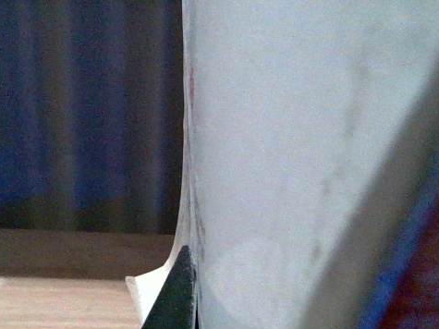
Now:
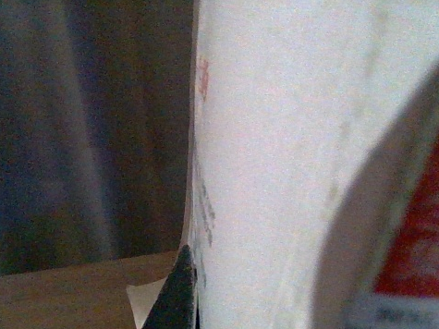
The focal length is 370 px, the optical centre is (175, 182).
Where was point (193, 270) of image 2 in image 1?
on the gripper
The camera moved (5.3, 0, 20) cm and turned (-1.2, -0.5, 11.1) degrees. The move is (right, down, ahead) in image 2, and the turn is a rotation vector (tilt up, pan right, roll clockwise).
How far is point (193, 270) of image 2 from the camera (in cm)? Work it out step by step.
Same point in image 1: it moves with the camera, so can't triangulate
Depth by eye: about 8.0 cm
